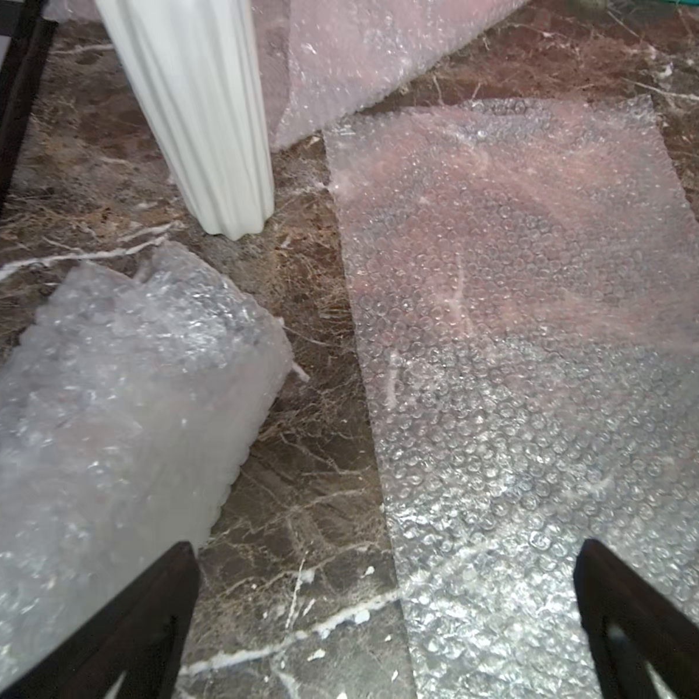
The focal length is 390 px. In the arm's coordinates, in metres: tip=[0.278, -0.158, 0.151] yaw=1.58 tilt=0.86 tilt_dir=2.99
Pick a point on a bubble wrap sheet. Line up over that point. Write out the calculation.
Bubble wrap sheet: pixel (578, 409)
Spot straight below the gripper: (341, 528)
Error right in the picture ≈ 0.158 m
Error up in the picture ≈ 0.068 m
Picture right, in the arm's axes = (cos(yaw), sin(yaw)) = (cos(1.58), sin(1.58)) = (-0.009, 1.000)
Picture up, in the arm's axes = (-sin(yaw), cos(yaw)) = (-1.000, -0.009)
Move = error right * picture right + error up * picture up = 0.158 * (-0.009, 1.000) + 0.068 * (-1.000, -0.009) = (-0.069, 0.157) m
New position = tip + move = (0.278, -0.158) + (-0.069, 0.157) = (0.209, -0.001) m
Distance to move = sqrt((-0.069)^2 + 0.157^2) = 0.171 m
Already lined up (within 0.02 m)? 0.171 >= 0.02, so no
